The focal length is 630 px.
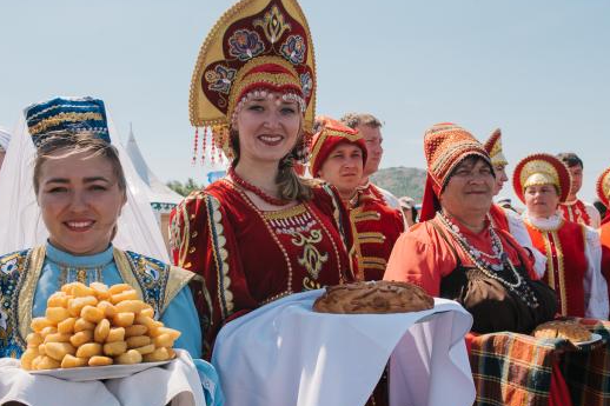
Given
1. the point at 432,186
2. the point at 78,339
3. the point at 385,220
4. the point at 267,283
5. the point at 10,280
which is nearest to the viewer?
the point at 78,339

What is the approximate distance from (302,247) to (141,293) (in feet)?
2.72

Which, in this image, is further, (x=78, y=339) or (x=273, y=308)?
(x=273, y=308)

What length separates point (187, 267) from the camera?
2.57 m

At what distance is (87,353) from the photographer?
161 cm

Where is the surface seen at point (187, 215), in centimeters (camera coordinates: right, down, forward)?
(-49, 5, 263)

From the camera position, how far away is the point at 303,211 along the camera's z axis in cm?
291

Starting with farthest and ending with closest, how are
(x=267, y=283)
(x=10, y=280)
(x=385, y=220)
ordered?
(x=385, y=220) → (x=267, y=283) → (x=10, y=280)

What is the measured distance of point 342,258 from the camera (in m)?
2.88

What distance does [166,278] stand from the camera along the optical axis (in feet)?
7.17

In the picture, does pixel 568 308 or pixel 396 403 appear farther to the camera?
pixel 568 308

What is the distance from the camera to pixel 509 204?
29.7ft

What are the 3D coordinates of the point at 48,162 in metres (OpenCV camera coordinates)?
(-0.84, -0.13, 2.06)

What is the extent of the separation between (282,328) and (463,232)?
4.70ft

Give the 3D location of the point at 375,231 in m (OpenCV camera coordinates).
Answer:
(0.47, 0.19, 4.22)

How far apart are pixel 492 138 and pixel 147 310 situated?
3567mm

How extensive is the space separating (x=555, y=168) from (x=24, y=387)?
486 centimetres

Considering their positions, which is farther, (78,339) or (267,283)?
(267,283)

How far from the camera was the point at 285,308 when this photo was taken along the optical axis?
2.29 metres

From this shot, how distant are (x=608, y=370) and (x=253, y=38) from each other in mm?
2261

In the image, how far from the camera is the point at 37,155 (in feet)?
7.04

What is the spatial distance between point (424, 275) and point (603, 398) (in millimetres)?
992

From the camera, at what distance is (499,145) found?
214 inches
